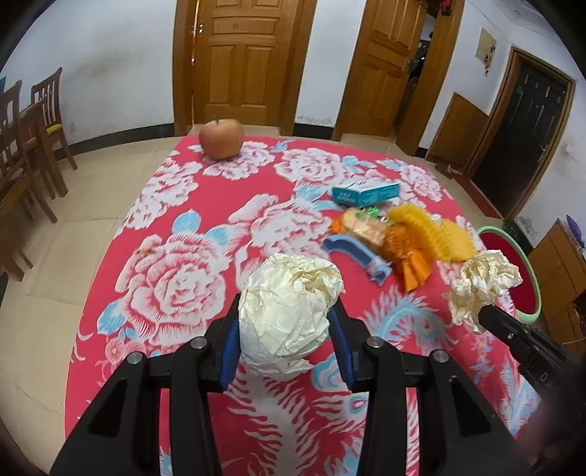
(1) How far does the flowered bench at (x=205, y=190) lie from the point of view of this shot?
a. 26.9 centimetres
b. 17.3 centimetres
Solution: a
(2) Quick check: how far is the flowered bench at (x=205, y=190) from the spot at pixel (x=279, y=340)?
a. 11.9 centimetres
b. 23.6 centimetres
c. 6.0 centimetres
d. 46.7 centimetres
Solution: b
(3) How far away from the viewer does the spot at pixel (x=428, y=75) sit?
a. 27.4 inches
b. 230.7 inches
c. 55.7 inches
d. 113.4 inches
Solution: c
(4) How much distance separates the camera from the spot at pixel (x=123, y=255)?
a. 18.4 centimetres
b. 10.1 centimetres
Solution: a
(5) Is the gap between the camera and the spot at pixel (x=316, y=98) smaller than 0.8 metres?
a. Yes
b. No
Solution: b
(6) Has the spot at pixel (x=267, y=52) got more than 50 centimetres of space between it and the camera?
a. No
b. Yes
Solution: b
